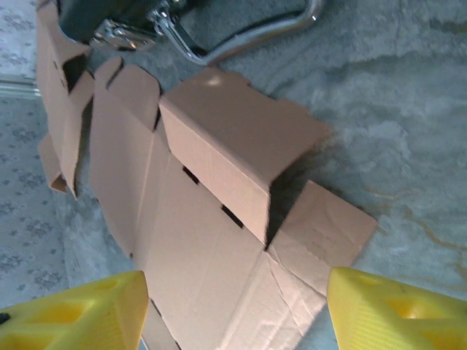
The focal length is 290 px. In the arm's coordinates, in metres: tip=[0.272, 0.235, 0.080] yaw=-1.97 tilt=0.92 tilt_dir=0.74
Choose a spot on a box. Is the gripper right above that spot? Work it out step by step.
Box: at (66, 84)
Where the gripper would land: (333, 242)
Offset right in the image ~ -0.359 m
Offset up in the image ~ 0.130 m
Image right, in the arm's axes = (cos(yaw), sin(yaw)) = (cos(-1.97), sin(-1.97)) = (-0.389, -0.921)
Image up, in the arm's axes = (-sin(yaw), cos(yaw)) = (0.921, -0.389)
Move = offset right * image right + offset up * image up = -0.359 * (-0.389, -0.921) + 0.130 * (0.921, -0.389) = (0.259, 0.280) m
Goal = tip + move = (0.272, 0.235) + (0.259, 0.280) = (0.531, 0.515) m
Length of the move = sqrt(0.259**2 + 0.280**2) = 0.381 m
Lined up (within 0.02 m)? 0.381 >= 0.02, so no
